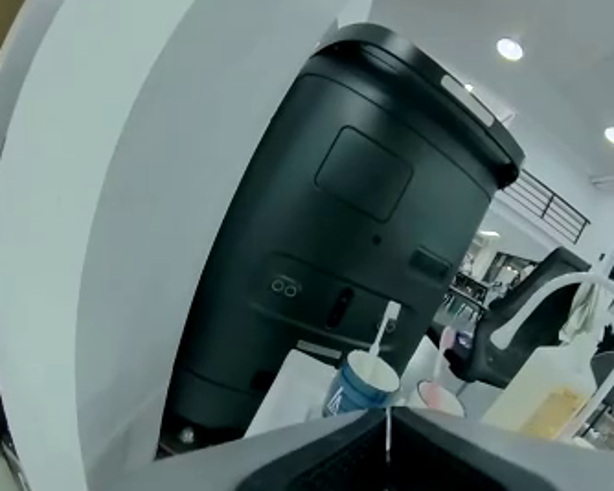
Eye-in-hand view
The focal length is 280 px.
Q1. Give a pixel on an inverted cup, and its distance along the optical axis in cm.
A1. Not in view.

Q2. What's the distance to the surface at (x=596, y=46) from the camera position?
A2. About 228.8 centimetres.

